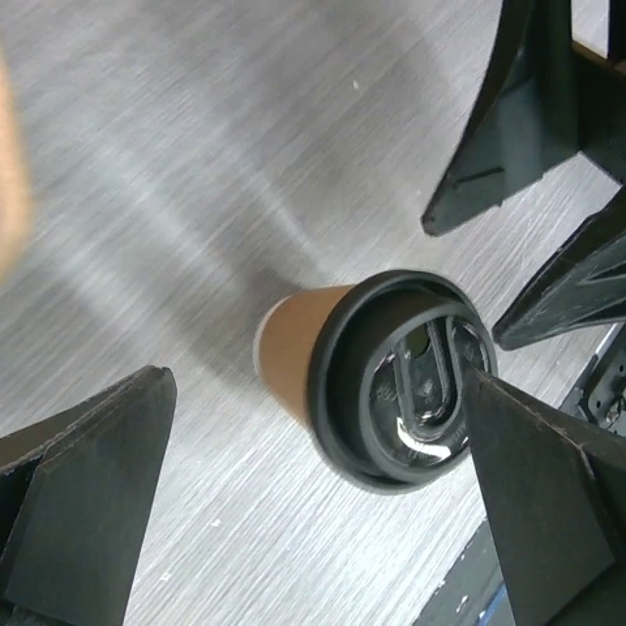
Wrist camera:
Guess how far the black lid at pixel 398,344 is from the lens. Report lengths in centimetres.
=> about 18.2 centimeters
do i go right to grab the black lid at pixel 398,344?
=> yes
